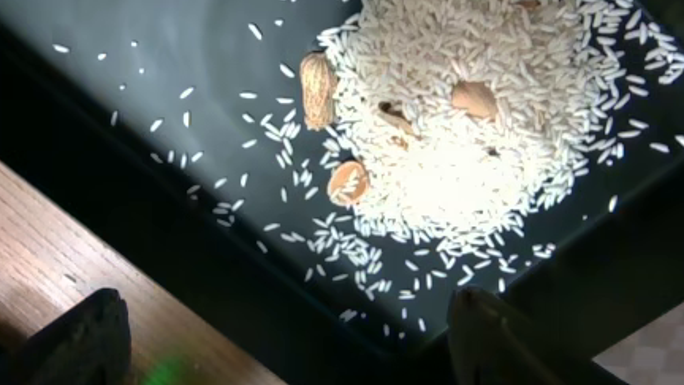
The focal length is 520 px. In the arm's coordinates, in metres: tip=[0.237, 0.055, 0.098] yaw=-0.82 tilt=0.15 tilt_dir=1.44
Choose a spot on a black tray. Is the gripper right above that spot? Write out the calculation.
Black tray: at (680, 236)
Where the gripper would land: (309, 129)
Gap right in the picture ~ 0.128 m
Gap up in the picture ~ -0.027 m
Picture right, in the arm's axes = (cos(yaw), sin(yaw)) = (cos(-0.82), sin(-0.82)) = (0.682, -0.731)
Picture up, in the arm's axes = (-sin(yaw), cos(yaw)) = (0.731, 0.682)
Move = gap right * picture right + gap up * picture up = 0.128 * (0.682, -0.731) + (-0.027) * (0.731, 0.682) = (0.068, -0.112) m
Goal = tip + move = (0.237, 0.055) + (0.068, -0.112) = (0.305, -0.057) m
Distance to move = sqrt(0.068**2 + (-0.112)**2) = 0.131 m
Lined up (within 0.02 m)? 0.131 >= 0.02, so no
